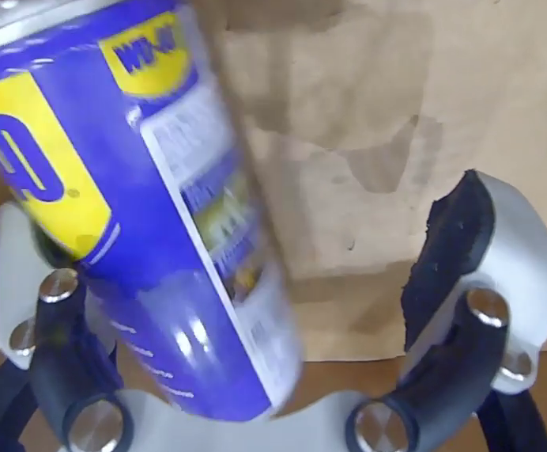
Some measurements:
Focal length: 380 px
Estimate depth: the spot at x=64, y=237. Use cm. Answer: 9.0 cm
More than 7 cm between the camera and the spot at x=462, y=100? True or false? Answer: true
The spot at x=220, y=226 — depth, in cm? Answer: 9.9 cm
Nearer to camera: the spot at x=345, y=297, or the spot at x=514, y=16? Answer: the spot at x=514, y=16
